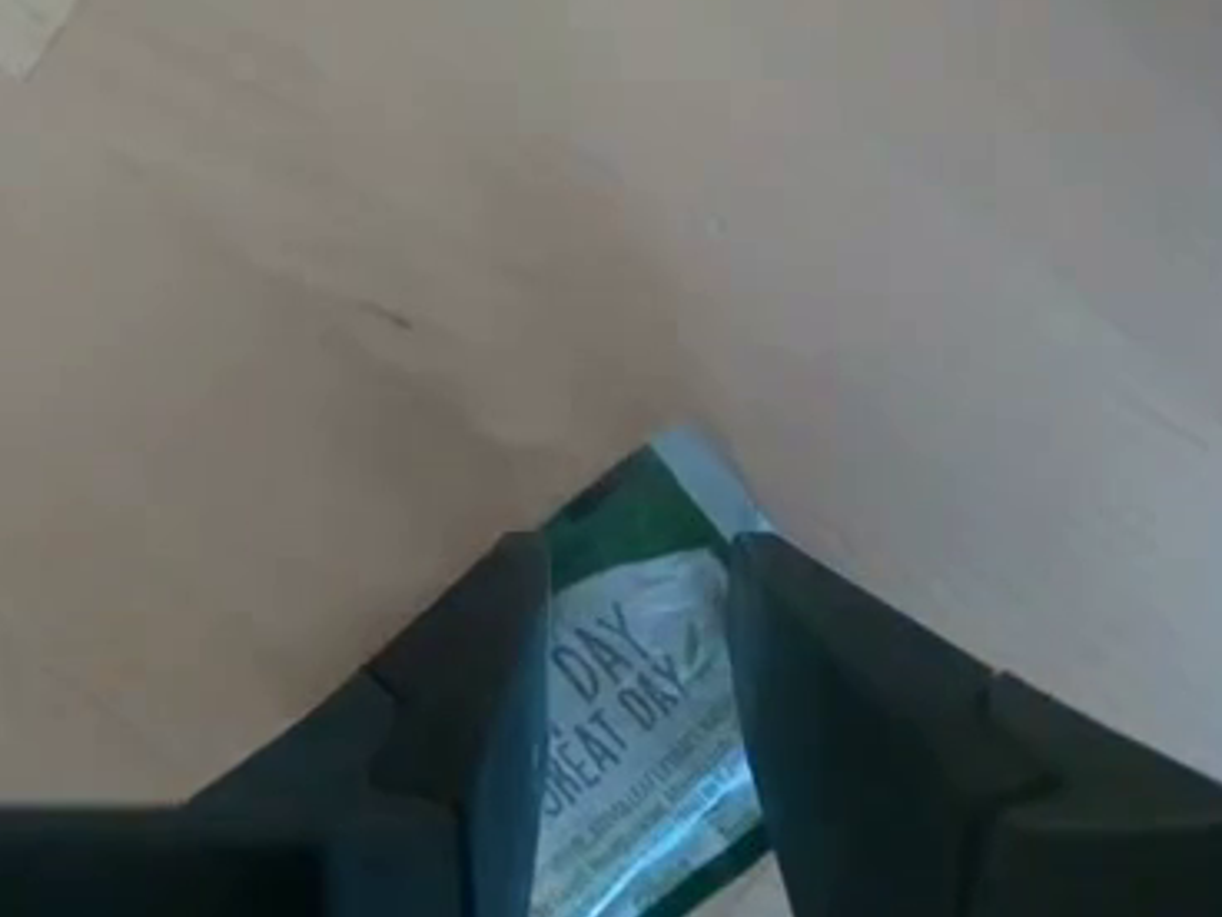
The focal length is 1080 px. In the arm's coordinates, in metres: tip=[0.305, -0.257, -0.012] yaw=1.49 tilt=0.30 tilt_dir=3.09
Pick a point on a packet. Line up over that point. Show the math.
Packet: at (625, 729)
Going straight down, the gripper lands at: (620, 591)
Error right in the picture ≈ 0.000 m
Error up in the picture ≈ -0.011 m
Picture right, in the arm's axes = (cos(yaw), sin(yaw)) = (cos(1.49), sin(1.49)) = (0.081, 0.997)
Picture up, in the arm's axes = (-sin(yaw), cos(yaw)) = (-0.997, 0.081)
Move = error right * picture right + error up * picture up = 0.000 * (0.081, 0.997) + (-0.011) * (-0.997, 0.081) = (0.011, -0.001) m
New position = tip + move = (0.305, -0.257) + (0.011, -0.001) = (0.316, -0.258) m
Length of the move = sqrt(0.011^2 + (-0.001)^2) = 0.011 m
Lined up to begin with (within 0.02 m)? 0.011 < 0.02, so yes
